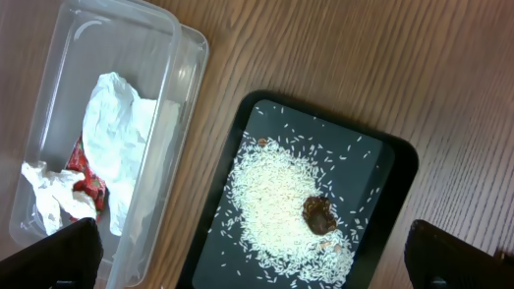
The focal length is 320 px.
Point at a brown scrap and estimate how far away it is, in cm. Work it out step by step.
Location: (318, 216)
Edge pixels: (311, 197), (325, 234)
Span in pixels = √((325 − 311)² + (234 − 197)²) = 40 px
Physical span ≈ 4.5 cm
Distance = focal length × physical span ÷ span in pixels = 320 × 4.5 ÷ 40 = 36.0 cm
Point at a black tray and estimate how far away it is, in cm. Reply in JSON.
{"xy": [387, 165], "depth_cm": 35.4}
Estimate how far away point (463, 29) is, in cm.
33.6
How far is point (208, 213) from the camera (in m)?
0.38
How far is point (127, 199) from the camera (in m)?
0.37
